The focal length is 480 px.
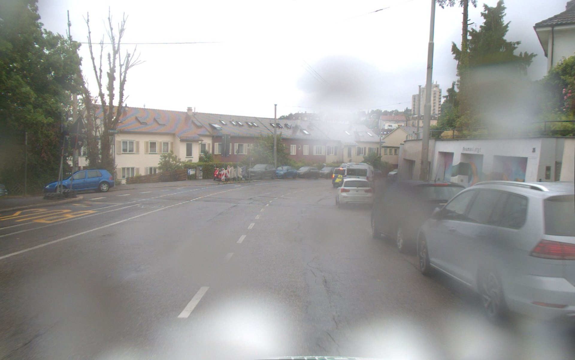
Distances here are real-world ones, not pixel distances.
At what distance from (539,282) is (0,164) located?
62.6 ft

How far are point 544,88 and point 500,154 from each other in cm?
1005

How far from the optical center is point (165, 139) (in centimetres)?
5890

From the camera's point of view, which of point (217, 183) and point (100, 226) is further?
point (217, 183)

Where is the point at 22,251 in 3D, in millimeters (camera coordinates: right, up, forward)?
(-4959, -1303, 8885)

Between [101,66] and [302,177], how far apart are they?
99.7 feet

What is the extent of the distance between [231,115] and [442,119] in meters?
41.1

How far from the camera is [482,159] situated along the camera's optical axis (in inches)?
709

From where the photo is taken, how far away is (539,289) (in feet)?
14.4

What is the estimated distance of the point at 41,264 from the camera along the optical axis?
7.87 m

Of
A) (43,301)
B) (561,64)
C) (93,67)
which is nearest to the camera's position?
(43,301)

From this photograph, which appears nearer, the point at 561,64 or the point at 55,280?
the point at 55,280

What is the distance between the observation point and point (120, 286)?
658cm

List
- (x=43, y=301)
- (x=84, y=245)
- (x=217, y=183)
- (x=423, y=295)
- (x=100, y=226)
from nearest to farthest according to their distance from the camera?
(x=43, y=301) → (x=423, y=295) → (x=84, y=245) → (x=100, y=226) → (x=217, y=183)

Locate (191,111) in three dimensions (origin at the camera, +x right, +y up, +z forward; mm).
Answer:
(-13772, 8592, 66084)

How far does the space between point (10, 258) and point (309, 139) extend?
69.5 meters

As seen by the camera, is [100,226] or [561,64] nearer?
[100,226]

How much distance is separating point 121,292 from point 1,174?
50.1ft

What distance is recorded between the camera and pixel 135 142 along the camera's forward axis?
55931mm

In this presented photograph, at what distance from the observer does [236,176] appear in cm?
4643

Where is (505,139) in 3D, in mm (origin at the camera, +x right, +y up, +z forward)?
(6775, 1125, 15328)

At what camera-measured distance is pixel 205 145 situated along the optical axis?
6388 cm

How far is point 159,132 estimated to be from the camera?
57849 millimetres
